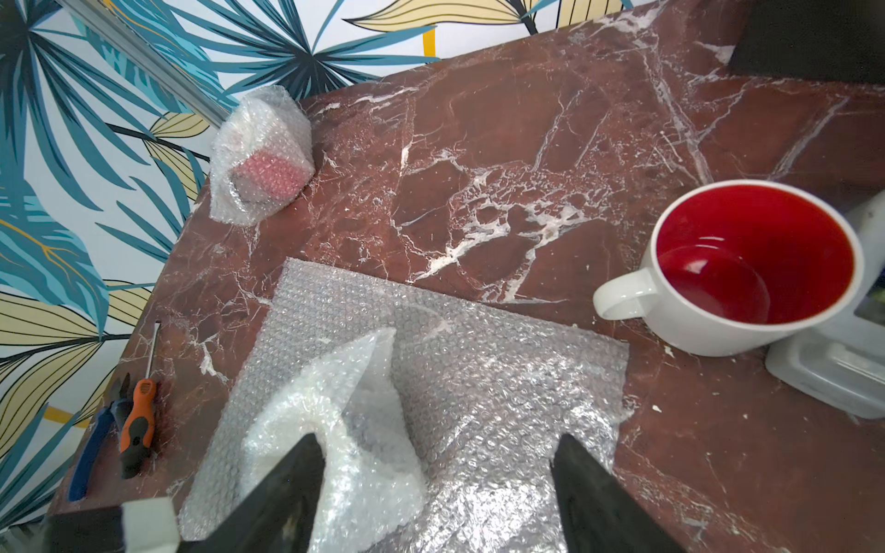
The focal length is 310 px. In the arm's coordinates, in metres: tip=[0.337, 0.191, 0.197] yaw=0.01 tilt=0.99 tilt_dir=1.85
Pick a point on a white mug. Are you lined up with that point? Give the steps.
White mug: at (751, 269)
Going straight down, the gripper lands at: (522, 446)
Offset right in the image ≈ 0.176 m
Offset up in the image ≈ 0.108 m
Image right, in the arm's axes = (cos(yaw), sin(yaw)) = (cos(0.01), sin(0.01)) = (1.000, 0.010)
Image up, in the arm's axes = (-sin(yaw), cos(yaw)) = (-0.010, 1.000)
Move = offset right × image right + offset up × image up = 0.176 × (1.000, 0.010) + 0.108 × (-0.010, 1.000) = (0.175, 0.110) m
New position = tip + move = (0.337, 0.191) + (0.175, 0.110) = (0.512, 0.301) m
Distance to move = √(0.175² + 0.110²) = 0.207 m
Lined up (within 0.02 m)? 0.207 ≥ 0.02, so no
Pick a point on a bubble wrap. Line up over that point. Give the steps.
Bubble wrap: at (262, 158)
Going straight down, the gripper lands at: (522, 446)
Offset right in the image ≈ -0.286 m
Offset up in the image ≈ 0.309 m
Image right, in the arm's axes = (cos(yaw), sin(yaw)) = (cos(0.01), sin(0.01)) = (1.000, 0.010)
Image up, in the arm's axes = (-sin(yaw), cos(yaw)) = (-0.010, 1.000)
Move = offset right × image right + offset up × image up = -0.286 × (1.000, 0.010) + 0.309 × (-0.010, 1.000) = (-0.289, 0.306) m
New position = tip + move = (0.337, 0.191) + (-0.289, 0.306) = (0.048, 0.497) m
Distance to move = √((-0.289)² + 0.306²) = 0.421 m
Lined up before the move (within 0.02 m)? 0.421 ≥ 0.02, so no
